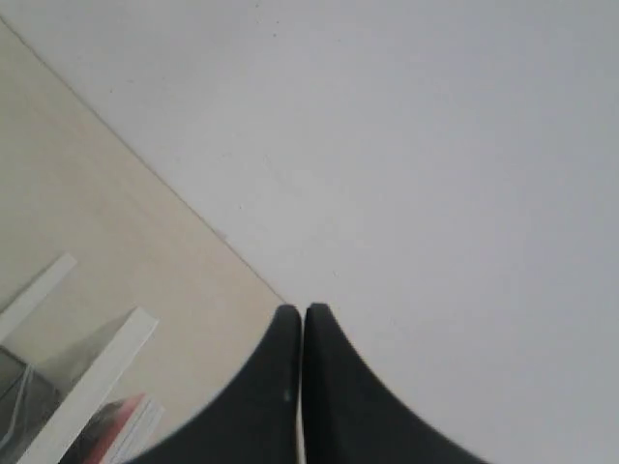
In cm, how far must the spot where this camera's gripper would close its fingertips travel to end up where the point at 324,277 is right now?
52.6

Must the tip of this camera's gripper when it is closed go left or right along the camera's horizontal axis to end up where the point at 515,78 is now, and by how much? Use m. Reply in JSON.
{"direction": "right", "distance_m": 0.175}

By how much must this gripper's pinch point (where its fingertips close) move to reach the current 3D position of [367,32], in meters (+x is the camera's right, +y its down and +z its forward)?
(0.053, -0.191, 0.305)

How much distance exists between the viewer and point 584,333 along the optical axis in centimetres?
53.2

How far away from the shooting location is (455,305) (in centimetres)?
58.2

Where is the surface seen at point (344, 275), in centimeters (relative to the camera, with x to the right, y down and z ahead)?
(4.8, 8.3, 62.4)

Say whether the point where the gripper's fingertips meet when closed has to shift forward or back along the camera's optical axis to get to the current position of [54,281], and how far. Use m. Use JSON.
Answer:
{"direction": "forward", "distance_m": 0.162}

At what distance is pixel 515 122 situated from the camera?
1.391 ft

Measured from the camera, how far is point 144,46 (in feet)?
1.73

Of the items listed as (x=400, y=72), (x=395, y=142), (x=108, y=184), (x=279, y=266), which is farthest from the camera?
(x=279, y=266)

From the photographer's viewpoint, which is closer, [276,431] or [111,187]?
[276,431]

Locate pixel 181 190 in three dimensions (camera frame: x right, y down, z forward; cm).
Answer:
(-17.1, -2.8, 64.5)

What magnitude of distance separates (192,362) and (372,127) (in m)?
0.33

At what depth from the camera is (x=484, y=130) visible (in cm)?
43.9

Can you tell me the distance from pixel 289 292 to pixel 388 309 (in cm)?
14.5

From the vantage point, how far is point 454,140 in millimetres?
455

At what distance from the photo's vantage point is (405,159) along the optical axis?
1.598 feet

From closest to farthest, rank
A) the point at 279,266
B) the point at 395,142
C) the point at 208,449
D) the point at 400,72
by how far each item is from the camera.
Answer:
the point at 208,449, the point at 400,72, the point at 395,142, the point at 279,266

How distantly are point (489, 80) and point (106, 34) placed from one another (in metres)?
0.41

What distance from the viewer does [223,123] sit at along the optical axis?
0.55 meters

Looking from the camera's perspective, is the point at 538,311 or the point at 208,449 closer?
the point at 208,449

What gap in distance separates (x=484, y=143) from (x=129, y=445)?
372mm

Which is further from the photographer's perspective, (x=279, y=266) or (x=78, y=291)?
(x=279, y=266)

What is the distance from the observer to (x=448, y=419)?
72.5 centimetres

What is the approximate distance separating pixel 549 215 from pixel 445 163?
0.11 metres

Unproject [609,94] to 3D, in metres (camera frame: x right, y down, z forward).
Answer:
(0.240, -0.094, 0.383)

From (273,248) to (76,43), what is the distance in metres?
0.34
